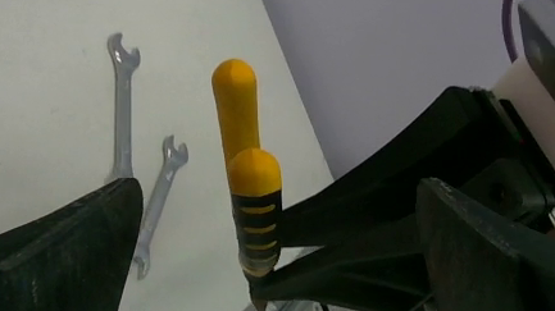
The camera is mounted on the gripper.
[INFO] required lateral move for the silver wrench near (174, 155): Left.
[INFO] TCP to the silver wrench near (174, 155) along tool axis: 0.190 metres.
